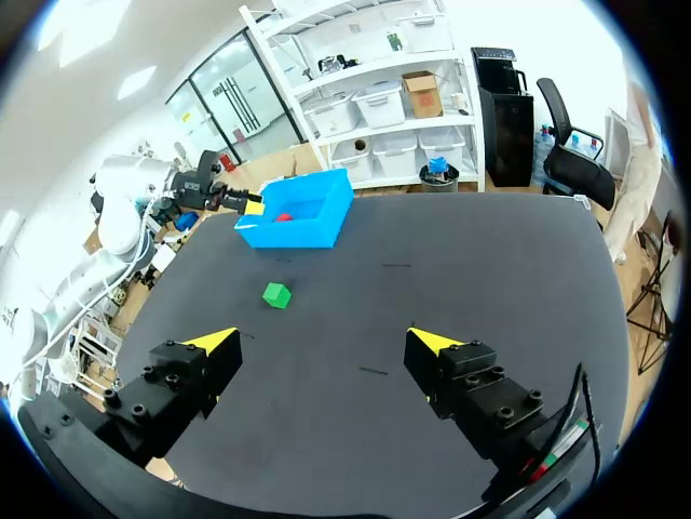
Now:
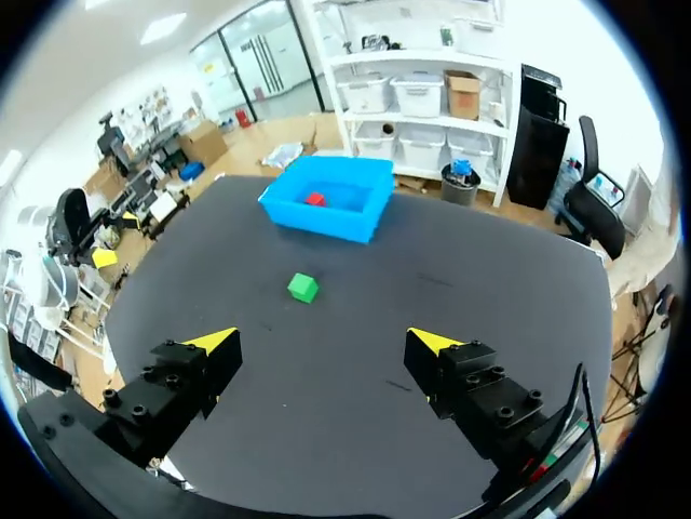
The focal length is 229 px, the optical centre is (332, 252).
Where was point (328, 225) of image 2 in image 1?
[295, 237]
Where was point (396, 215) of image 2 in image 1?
[360, 216]
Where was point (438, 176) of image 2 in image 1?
[418, 180]
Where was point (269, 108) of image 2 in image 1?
[250, 148]
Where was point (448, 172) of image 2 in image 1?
[426, 173]
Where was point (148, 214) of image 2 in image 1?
[150, 267]
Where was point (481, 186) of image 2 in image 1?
[460, 179]
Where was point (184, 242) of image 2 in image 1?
[178, 279]
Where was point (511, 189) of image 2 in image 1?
[492, 174]
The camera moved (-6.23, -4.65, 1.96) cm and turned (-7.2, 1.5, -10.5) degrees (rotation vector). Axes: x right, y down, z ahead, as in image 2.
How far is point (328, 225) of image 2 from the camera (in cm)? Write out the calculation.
In image 1: (295, 237)
Lens distortion: small
Without the rotation = (295, 237) rotated by (7.2, -1.5, 10.5) degrees = (294, 200)
Shift in x = 294 − 328 = -34 px
Pixels from centre = 294 − 332 = -38 px
Depth = (focal length × move right − pixels from centre × move ahead) ÷ shift = (229 × (-6.23) − (-38) × 1.96) ÷ (-34) = (-1426.67 − (-74.48)) ÷ (-34) = -1352.19 ÷ (-34) = 39.8 cm
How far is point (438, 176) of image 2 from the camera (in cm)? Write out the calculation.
In image 1: (418, 180)
Lens distortion: too large to triangulate
Estimated depth ≈ 135.9 cm
